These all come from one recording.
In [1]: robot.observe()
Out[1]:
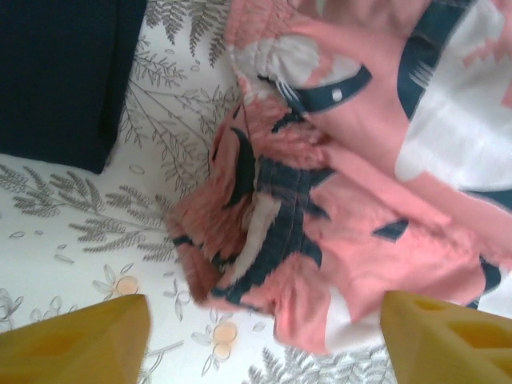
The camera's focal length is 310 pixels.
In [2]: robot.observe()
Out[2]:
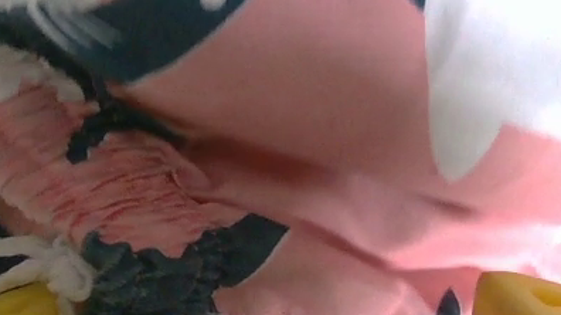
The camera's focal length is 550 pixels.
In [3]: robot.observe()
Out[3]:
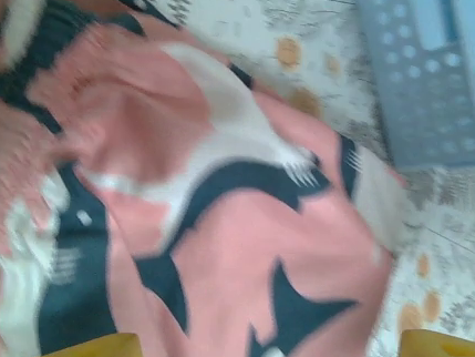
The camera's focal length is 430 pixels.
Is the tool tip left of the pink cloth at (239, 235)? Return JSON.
{"answer": false}
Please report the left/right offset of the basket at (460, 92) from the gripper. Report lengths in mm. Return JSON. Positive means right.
{"right_mm": 131}
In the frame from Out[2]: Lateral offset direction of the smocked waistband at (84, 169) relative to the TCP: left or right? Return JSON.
{"answer": "left"}
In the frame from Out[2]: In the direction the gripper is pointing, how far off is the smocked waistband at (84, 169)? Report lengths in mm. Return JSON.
{"answer_mm": 7}
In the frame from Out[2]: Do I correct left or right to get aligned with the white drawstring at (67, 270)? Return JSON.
{"answer": "left"}
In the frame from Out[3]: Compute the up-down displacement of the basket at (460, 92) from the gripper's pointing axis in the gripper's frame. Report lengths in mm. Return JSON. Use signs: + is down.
{"down_mm": -5}
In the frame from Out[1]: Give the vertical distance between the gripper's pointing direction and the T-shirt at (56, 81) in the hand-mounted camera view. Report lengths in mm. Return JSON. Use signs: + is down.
{"down_mm": -56}
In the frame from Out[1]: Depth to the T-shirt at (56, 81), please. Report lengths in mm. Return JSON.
{"answer_mm": 145}
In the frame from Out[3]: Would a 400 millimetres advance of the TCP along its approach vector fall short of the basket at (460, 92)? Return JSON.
{"answer": false}
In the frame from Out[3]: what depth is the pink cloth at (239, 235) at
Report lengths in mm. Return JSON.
{"answer_mm": 183}
